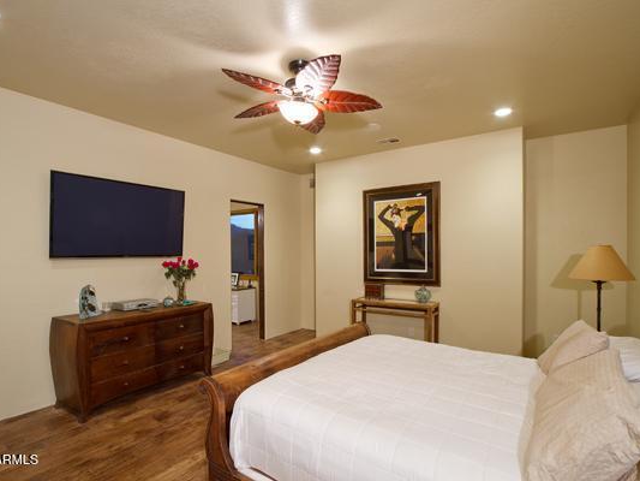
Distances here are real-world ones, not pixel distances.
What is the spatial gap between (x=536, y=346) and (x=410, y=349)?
2413 millimetres

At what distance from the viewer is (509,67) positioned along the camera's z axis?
8.16 ft

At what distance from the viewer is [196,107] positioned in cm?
307

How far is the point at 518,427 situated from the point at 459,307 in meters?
2.75

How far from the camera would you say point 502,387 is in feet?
6.13

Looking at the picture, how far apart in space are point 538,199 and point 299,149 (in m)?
2.87

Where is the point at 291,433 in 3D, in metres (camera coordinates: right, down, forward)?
(-0.13, 0.84, 1.53)

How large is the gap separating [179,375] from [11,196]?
6.91ft

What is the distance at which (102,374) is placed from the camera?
2.80 m

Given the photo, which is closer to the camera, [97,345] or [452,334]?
[97,345]

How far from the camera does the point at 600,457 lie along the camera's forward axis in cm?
107

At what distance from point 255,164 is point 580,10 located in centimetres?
393

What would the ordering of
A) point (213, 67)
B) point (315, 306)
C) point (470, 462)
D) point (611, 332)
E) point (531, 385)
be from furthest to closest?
point (315, 306)
point (611, 332)
point (213, 67)
point (531, 385)
point (470, 462)

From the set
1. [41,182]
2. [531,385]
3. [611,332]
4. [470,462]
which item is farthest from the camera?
[611,332]

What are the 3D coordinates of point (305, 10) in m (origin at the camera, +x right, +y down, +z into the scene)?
(-0.08, -1.20, 1.84)

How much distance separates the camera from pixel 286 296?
221 inches

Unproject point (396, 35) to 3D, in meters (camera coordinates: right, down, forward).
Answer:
(0.45, -1.21, 2.08)

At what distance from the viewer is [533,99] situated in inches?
118

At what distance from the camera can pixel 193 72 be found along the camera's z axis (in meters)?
2.47

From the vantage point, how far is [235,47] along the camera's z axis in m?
2.18

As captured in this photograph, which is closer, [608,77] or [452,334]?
[608,77]

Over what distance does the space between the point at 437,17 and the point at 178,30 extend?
1.46 metres

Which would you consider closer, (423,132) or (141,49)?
(141,49)
